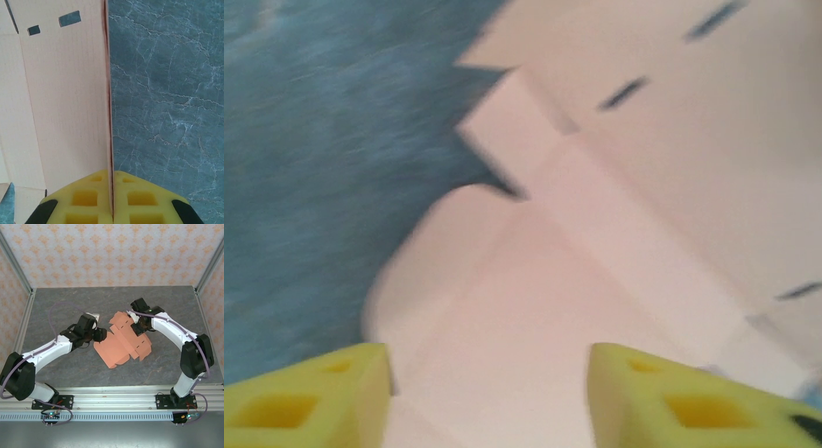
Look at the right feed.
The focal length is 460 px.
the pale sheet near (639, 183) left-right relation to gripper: Right
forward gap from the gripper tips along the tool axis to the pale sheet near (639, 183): 14.1cm
